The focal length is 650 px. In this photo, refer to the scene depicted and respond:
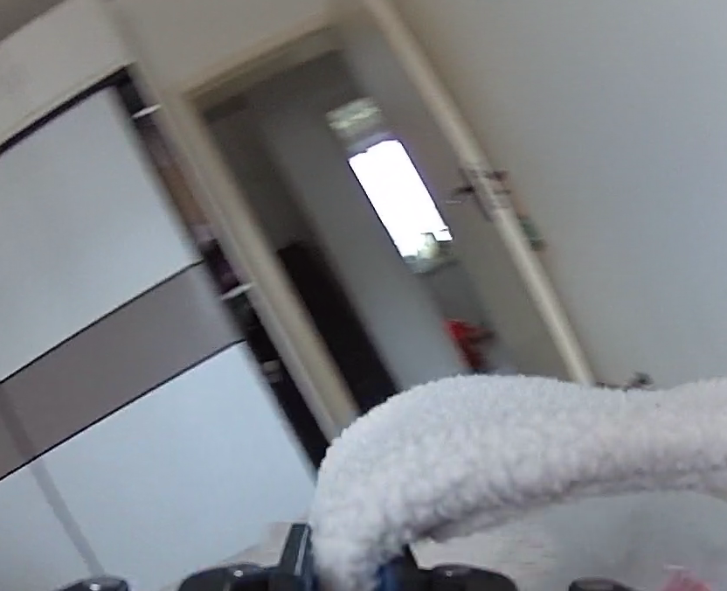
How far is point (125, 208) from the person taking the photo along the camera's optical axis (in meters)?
2.04

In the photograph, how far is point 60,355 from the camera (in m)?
1.99

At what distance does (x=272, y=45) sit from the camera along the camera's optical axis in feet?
8.21

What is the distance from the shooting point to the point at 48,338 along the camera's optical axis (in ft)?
6.54

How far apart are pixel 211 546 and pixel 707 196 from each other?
178.1 cm

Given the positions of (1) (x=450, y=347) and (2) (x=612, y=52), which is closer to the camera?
(2) (x=612, y=52)

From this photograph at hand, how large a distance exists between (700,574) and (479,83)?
5.081 ft

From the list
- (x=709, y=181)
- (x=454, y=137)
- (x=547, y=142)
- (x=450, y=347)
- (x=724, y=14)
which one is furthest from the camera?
(x=450, y=347)

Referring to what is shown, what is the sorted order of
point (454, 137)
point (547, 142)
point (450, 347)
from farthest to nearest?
point (450, 347) → point (454, 137) → point (547, 142)

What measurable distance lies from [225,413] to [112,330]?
1.525 ft

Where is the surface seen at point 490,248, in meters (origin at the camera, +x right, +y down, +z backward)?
(0.413, -0.158, -2.089)

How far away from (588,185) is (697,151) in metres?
0.41

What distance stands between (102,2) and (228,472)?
1.75 m

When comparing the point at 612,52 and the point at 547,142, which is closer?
the point at 612,52

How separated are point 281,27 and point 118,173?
0.94m

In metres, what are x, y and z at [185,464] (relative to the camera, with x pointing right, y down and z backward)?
(-0.578, 0.539, -1.992)

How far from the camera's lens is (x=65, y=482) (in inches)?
77.47

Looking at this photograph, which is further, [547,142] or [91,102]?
[91,102]

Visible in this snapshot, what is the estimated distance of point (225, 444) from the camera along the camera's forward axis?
200.5cm

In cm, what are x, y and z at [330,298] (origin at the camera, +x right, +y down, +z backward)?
(-18.4, 1.6, -365.9)

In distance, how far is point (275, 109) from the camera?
3642 millimetres

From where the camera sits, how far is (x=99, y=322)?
2.01m

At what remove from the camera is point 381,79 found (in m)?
2.36
